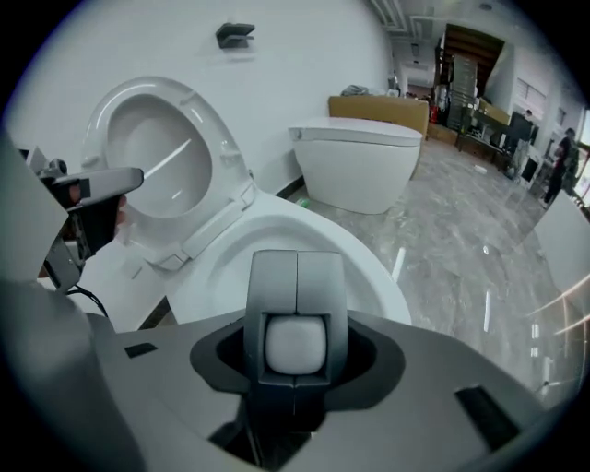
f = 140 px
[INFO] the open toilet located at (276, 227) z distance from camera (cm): 35
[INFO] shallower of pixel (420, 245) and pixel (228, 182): pixel (228, 182)
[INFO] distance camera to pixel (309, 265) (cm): 8
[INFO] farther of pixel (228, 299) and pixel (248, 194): pixel (248, 194)
